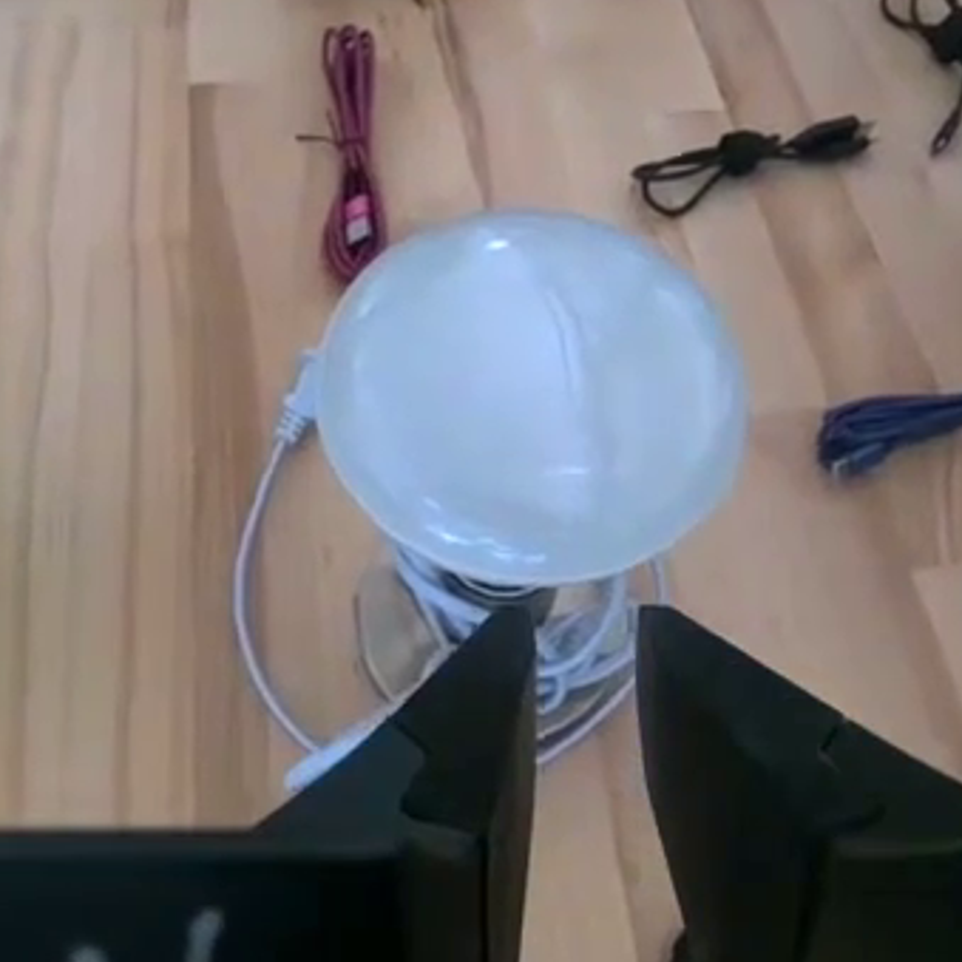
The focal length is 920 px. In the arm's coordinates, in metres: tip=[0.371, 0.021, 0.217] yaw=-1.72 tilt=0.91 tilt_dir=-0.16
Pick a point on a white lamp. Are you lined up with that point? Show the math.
White lamp: pixel (529, 401)
Going straight down, the gripper lands at: (533, 914)
Offset right in the picture: about -0.005 m
Offset up in the picture: about 0.074 m
Picture right, in the arm's axes = (cos(yaw), sin(yaw)) = (cos(-1.72), sin(-1.72)) = (-0.149, -0.989)
Picture up, in the arm's axes = (-sin(yaw), cos(yaw)) = (0.989, -0.149)
Move = offset right * picture right + offset up * picture up = -0.005 * (-0.149, -0.989) + 0.074 * (0.989, -0.149) = (0.074, -0.006) m
Target = tip + move = (0.371, 0.021) + (0.074, -0.006) = (0.445, 0.015) m
Length of the move = sqrt(0.074^2 + (-0.006)^2) = 0.074 m
Lined up (within 0.02 m)? 0.074 >= 0.02, so no
